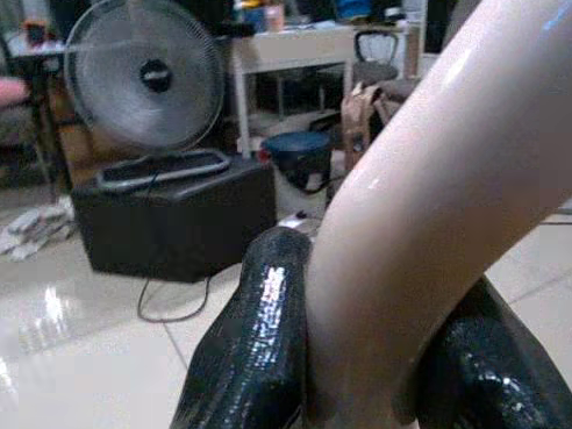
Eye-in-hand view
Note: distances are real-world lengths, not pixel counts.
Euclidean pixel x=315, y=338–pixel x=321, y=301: 6 mm
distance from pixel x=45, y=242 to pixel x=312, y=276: 1849 mm
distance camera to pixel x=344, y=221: 64 mm
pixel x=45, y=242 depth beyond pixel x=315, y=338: 1642 mm
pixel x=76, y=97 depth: 1223 mm
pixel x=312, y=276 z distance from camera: 69 mm
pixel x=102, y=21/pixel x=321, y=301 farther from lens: pixel x=102, y=21
